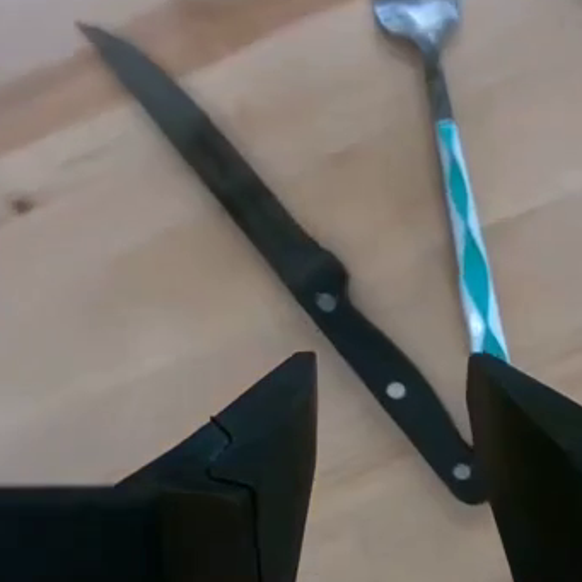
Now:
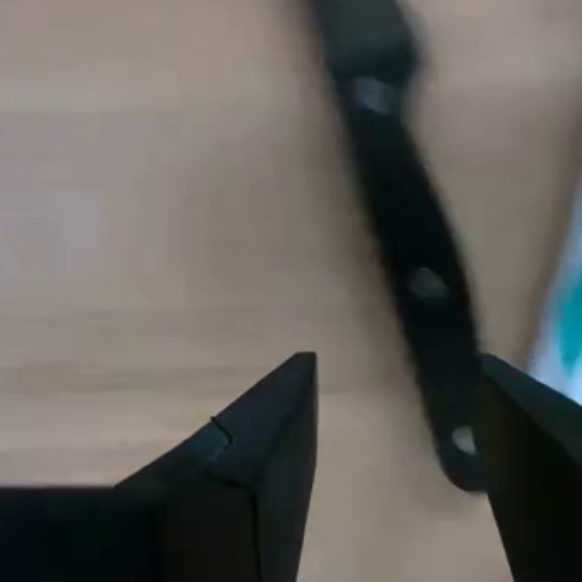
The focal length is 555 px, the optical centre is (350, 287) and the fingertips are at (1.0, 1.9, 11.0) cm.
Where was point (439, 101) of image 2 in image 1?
[366, 289]
